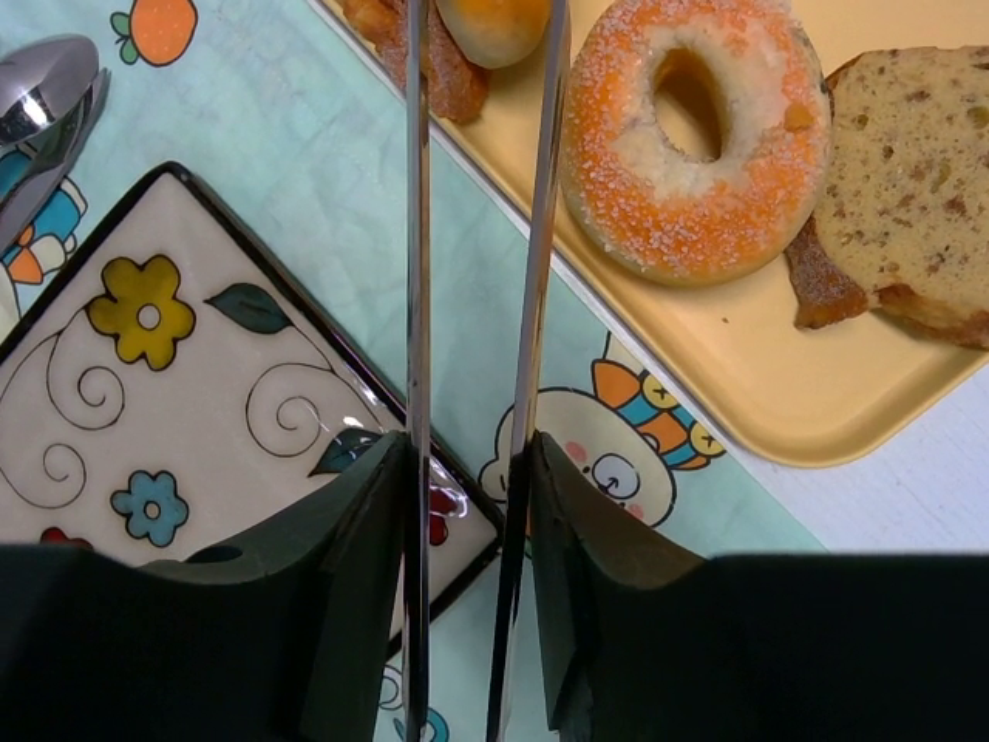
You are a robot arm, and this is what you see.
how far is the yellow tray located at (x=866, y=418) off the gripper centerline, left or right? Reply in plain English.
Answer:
I'd say 13.8 centimeters to the right.
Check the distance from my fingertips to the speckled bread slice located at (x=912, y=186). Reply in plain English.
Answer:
Around 15.9 centimeters to the speckled bread slice located at (x=912, y=186).
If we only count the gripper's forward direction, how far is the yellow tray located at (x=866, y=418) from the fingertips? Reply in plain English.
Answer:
It's 4.4 centimeters.
